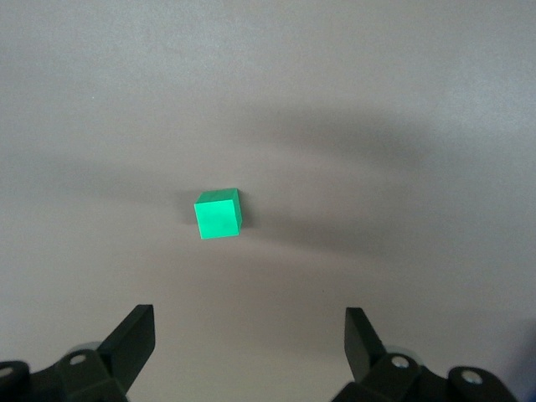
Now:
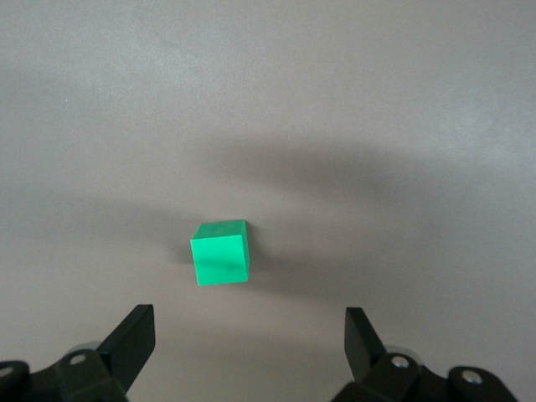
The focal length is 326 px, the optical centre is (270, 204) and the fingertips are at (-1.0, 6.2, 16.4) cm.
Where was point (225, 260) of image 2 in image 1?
[221, 219]
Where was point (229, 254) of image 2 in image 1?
[224, 214]
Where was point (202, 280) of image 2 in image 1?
[203, 234]
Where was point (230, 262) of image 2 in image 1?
[225, 220]
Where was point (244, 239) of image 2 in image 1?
[235, 203]
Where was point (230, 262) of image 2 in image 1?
[225, 220]
